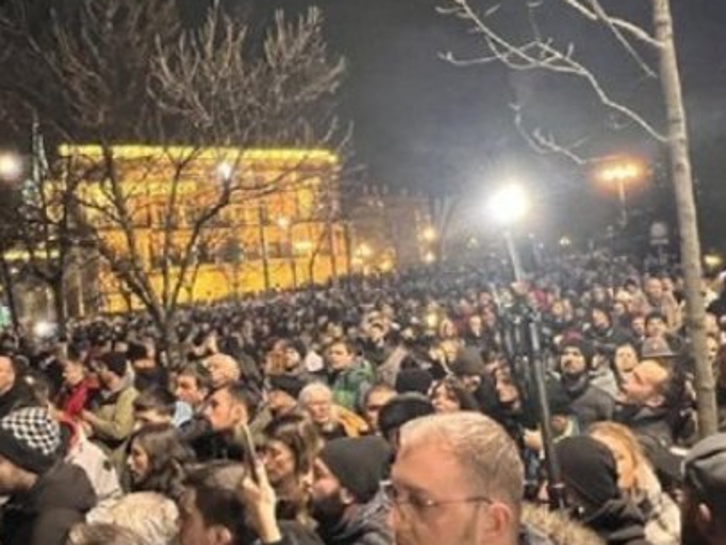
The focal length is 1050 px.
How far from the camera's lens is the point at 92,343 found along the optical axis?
22236 millimetres

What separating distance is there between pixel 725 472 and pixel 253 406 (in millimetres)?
6817

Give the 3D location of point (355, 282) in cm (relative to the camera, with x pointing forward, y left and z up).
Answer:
(5799, 45, -51)

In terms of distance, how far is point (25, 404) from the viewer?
7083mm

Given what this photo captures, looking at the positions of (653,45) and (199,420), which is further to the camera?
(199,420)

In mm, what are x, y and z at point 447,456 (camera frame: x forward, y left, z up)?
(2764, -213, -471)

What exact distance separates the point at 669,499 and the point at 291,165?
12.8 m

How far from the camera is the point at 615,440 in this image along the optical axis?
4.88m

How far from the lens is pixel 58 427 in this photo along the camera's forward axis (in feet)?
19.7

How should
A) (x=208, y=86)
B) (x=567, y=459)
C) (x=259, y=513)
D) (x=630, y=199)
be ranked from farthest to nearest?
(x=630, y=199)
(x=208, y=86)
(x=567, y=459)
(x=259, y=513)

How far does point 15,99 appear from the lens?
16631 millimetres

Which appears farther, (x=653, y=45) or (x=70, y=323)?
(x=70, y=323)

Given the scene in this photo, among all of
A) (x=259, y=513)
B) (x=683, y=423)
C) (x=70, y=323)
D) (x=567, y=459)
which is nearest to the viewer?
(x=259, y=513)

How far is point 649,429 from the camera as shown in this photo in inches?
292

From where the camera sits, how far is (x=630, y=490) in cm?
472

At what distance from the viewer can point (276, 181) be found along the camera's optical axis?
16898mm

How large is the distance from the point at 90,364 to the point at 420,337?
512 centimetres

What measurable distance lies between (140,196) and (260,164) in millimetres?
3202

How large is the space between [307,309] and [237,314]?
409 cm

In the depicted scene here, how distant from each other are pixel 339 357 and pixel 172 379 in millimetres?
2140

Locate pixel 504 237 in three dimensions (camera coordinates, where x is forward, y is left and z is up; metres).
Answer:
(5.89, -0.77, 0.20)

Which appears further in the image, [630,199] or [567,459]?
[630,199]

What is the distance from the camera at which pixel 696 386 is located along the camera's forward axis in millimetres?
6374
